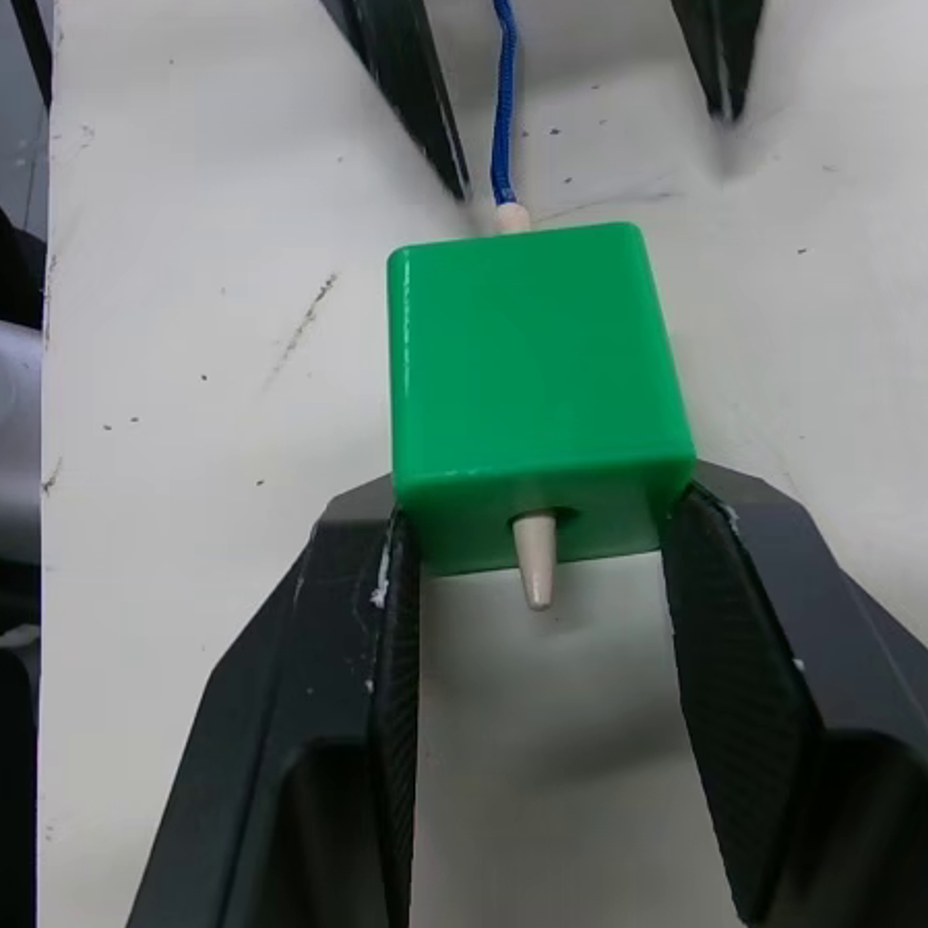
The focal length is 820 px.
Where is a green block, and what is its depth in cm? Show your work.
Location: (534, 385)
Opposite edges: (392, 413), (676, 382)
Apparent size = √((676 - 392)² + (413 - 382)²) = 286 px
Physical size ≈ 2.9 cm
Distance = focal length · physical size / apparent size = 820 · 2.9 / 286 = 8.3 cm
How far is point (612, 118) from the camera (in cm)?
13.2
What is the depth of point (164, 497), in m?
0.11
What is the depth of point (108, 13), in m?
0.17
